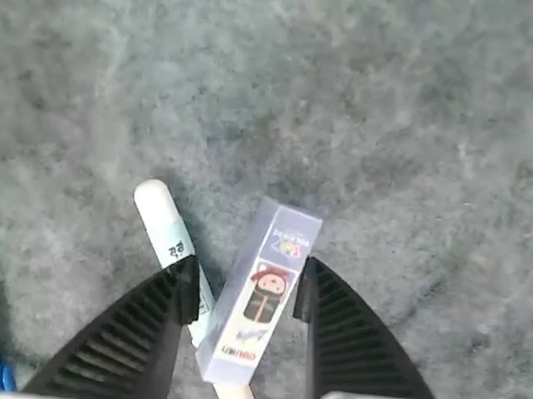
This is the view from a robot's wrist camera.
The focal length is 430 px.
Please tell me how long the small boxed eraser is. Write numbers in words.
six centimetres
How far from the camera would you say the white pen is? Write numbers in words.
fourteen centimetres
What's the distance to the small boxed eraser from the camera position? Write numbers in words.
thirteen centimetres
